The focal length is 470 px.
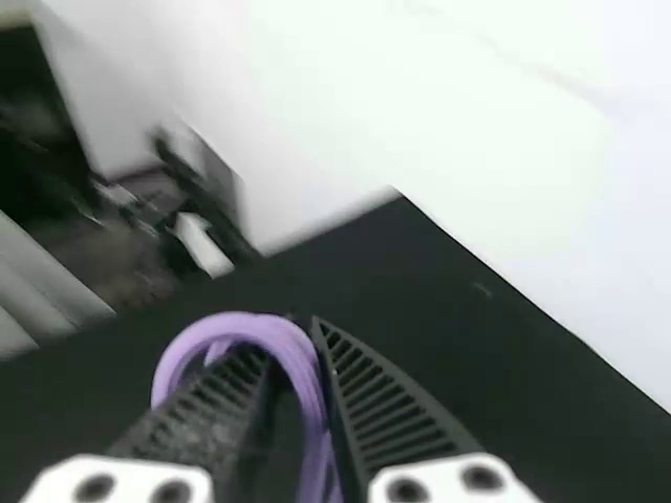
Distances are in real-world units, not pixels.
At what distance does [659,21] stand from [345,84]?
411 mm

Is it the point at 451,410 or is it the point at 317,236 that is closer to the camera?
the point at 451,410

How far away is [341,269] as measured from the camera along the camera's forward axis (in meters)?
0.538

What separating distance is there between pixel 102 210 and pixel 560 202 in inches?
62.87

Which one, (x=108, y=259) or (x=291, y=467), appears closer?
(x=291, y=467)

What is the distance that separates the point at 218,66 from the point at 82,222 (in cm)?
89.8

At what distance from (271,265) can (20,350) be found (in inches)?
10.22

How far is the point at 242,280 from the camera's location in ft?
1.725

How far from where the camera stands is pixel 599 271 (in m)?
0.459

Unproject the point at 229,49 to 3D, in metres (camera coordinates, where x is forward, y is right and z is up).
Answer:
(0.963, -0.204, 0.399)

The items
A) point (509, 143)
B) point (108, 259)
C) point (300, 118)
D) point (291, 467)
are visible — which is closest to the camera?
point (291, 467)

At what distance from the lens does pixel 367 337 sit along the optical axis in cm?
47.4

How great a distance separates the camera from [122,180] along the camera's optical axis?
5.599ft

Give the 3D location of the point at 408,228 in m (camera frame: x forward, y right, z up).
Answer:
(0.589, 0.098, 0.022)

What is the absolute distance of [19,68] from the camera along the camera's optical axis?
1.398m

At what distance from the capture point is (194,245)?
4.424 feet

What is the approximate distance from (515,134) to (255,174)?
762 millimetres

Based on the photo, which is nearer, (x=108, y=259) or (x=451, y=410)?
(x=451, y=410)

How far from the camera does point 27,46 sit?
135.7cm

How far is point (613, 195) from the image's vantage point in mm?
418

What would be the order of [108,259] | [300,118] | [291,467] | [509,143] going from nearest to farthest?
1. [291,467]
2. [509,143]
3. [300,118]
4. [108,259]

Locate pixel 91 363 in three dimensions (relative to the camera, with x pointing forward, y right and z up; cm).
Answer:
(45.3, -22.6, -11.1)

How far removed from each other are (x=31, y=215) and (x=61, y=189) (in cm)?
13.2
